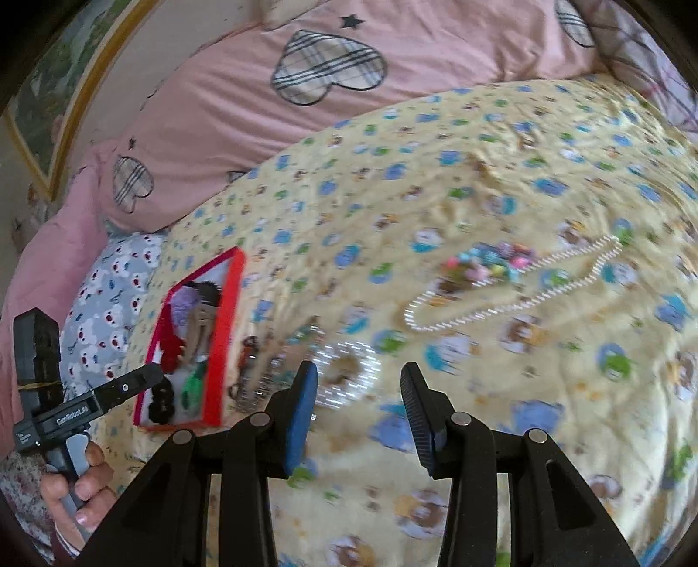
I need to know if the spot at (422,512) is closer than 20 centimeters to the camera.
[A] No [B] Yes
[B]

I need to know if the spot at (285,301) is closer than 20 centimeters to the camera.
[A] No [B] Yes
[A]

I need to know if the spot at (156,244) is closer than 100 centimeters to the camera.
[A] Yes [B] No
[A]

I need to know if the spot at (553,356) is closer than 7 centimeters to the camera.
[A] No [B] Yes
[A]

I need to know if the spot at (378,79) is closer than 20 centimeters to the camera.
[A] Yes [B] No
[B]

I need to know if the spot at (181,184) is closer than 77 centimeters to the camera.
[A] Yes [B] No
[A]

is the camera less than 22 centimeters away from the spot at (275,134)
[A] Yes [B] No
[B]

